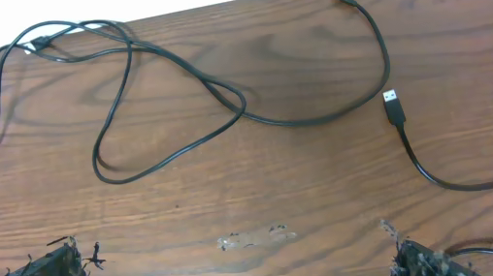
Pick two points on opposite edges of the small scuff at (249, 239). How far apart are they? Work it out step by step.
Actual span: about 7.7 cm
Edge pixels: (217, 246), (289, 231)
Apparent span = sqrt((289 - 217)^2 + (246 - 231)^2) = 74 px
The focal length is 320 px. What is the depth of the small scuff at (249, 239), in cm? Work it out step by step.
Depth = focal length * actual span / apparent span = 320 * 7.7 / 74 = 33.3 cm
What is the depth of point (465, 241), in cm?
30.4
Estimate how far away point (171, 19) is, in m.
0.415
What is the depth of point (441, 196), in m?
0.318
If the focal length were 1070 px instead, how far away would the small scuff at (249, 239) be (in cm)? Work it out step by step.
Depth = focal length * actual span / apparent span = 1070 * 7.7 / 74 = 111.3 cm
